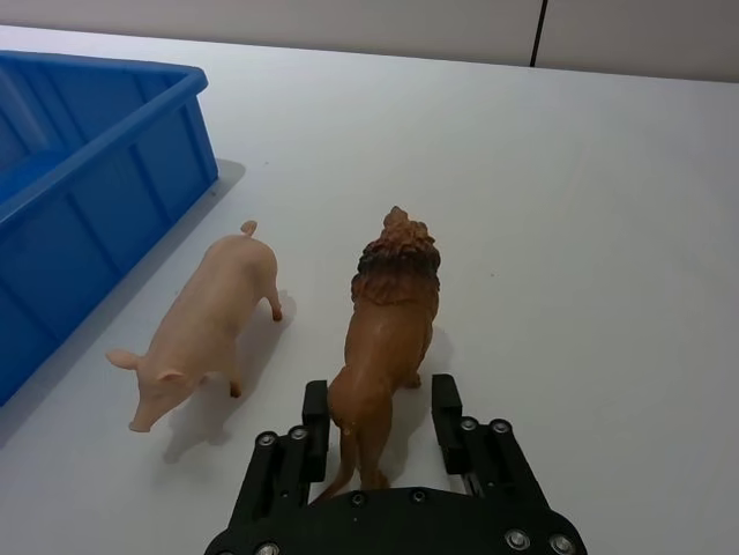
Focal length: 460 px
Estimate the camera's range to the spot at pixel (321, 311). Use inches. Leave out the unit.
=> 9.2
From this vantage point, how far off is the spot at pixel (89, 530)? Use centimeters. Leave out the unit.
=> 16.4
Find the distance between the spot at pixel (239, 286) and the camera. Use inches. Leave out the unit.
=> 7.5
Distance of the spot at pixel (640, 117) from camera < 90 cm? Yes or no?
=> Yes
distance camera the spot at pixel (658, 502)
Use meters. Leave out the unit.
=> 0.163
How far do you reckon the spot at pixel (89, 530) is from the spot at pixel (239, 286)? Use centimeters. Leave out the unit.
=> 10.4
